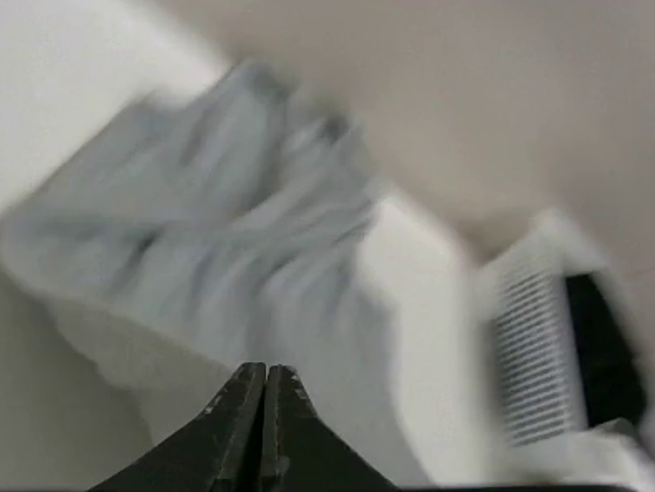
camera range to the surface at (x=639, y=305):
962 millimeters.
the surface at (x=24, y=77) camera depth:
469 millimeters.
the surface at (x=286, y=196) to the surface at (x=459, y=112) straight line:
220 millimeters.
